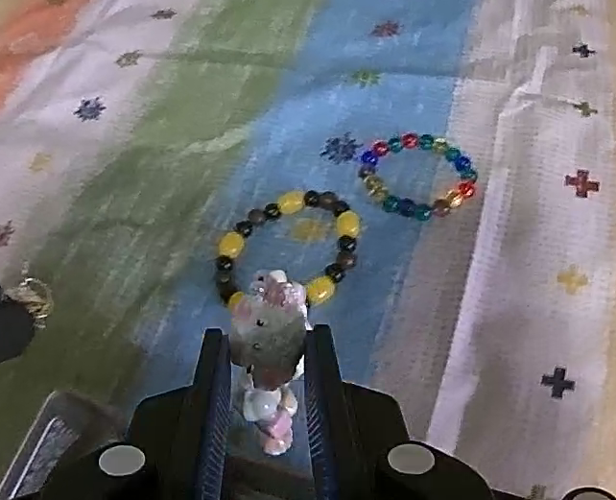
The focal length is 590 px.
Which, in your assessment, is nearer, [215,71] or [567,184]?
[567,184]

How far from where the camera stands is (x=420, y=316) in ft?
0.91

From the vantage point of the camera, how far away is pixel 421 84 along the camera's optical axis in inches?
14.16

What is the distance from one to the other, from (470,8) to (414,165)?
0.517 ft

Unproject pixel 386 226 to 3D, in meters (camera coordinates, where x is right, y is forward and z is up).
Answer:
(0.041, 0.310, 0.012)

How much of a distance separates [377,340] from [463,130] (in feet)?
0.46

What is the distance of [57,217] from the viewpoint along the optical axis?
341 mm

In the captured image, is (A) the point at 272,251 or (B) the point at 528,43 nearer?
(A) the point at 272,251

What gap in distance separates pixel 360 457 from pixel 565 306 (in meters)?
0.22

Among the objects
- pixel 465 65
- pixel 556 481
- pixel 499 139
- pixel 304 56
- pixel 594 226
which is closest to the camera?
pixel 556 481

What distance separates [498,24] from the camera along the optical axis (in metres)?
0.38

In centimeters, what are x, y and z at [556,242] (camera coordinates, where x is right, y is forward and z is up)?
(12.8, 28.5, 0.2)

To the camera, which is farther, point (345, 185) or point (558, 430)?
point (345, 185)

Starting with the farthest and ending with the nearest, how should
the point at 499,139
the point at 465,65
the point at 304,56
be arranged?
the point at 304,56, the point at 465,65, the point at 499,139

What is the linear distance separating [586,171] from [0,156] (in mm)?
386

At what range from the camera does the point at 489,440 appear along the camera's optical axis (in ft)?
0.79

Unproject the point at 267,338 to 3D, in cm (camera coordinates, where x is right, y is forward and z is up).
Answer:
(-0.8, 12.3, -1.9)

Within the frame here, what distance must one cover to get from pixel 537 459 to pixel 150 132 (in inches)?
11.90

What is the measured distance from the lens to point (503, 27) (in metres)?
0.38

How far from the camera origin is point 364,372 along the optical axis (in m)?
0.27

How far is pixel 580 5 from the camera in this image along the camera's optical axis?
383 millimetres

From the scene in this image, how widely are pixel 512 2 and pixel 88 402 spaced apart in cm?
38.4

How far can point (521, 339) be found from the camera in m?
0.26
